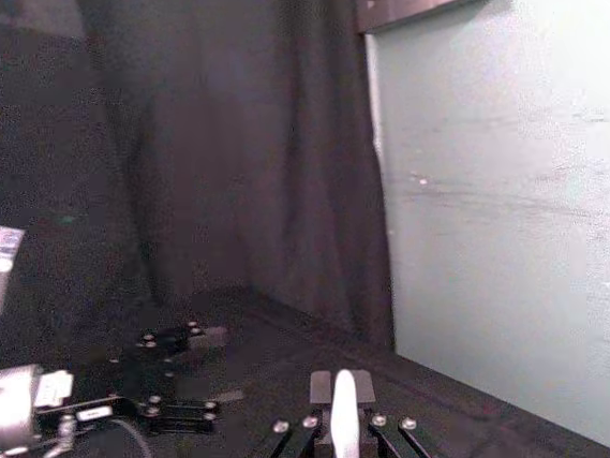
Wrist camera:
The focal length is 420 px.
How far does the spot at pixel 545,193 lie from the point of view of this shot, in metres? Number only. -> 0.651
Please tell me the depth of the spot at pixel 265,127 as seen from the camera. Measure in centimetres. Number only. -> 82.8
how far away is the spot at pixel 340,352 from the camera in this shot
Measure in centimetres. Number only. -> 58.5
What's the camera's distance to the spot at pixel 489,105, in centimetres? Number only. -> 69.0
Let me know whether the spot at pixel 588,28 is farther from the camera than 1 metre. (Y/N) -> N
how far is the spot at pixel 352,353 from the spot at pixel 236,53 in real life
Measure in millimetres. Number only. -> 567
